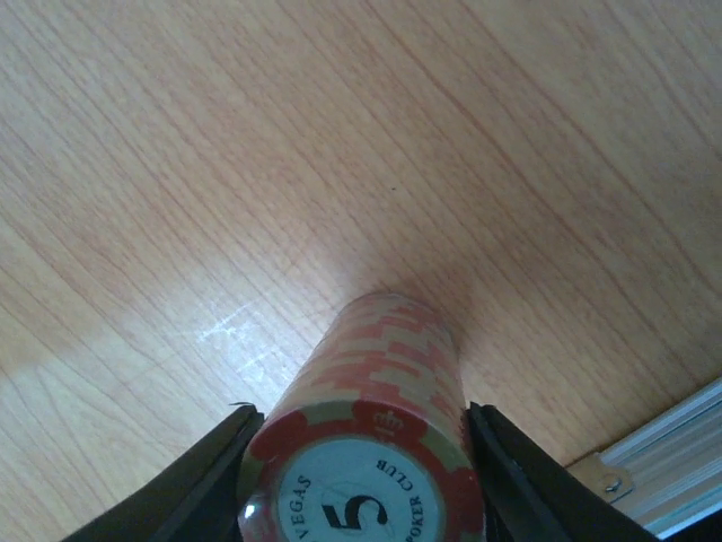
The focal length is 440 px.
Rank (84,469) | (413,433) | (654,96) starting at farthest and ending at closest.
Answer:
1. (84,469)
2. (654,96)
3. (413,433)

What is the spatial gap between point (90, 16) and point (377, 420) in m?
0.146

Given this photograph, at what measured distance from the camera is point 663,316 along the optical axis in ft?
0.390

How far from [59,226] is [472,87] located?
139 mm

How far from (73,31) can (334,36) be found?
82mm

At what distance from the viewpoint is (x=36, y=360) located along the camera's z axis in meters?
0.159

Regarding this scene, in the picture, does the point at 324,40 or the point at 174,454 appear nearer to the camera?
the point at 324,40

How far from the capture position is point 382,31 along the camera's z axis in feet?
0.387

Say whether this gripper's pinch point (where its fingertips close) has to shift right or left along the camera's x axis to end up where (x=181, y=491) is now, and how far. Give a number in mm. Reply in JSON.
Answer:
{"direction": "left", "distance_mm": 25}

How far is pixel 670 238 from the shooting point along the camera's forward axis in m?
0.115

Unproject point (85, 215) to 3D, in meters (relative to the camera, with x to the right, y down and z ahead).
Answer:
(-0.091, -0.018, 0.145)

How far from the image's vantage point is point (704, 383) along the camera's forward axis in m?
0.120

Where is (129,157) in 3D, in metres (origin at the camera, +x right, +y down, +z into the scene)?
(-0.073, -0.035, 0.138)

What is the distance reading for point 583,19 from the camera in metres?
0.109

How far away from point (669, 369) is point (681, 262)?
3.0 cm

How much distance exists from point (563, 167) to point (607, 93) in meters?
0.021

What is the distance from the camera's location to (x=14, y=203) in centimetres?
14.8

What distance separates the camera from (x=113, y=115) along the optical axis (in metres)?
0.136

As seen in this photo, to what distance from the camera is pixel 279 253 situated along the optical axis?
135mm

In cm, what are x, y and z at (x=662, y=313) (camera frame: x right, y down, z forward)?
(8.2, 1.2, 11.9)

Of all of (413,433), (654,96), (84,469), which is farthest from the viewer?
(84,469)

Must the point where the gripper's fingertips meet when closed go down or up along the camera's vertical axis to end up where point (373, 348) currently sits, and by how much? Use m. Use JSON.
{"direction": "up", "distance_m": 0.019}

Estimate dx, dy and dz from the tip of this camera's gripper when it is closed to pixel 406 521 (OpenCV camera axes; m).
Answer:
(0.006, 0.005, -0.028)

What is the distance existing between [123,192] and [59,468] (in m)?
0.110

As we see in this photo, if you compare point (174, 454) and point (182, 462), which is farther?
point (174, 454)

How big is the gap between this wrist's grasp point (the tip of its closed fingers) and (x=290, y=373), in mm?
52
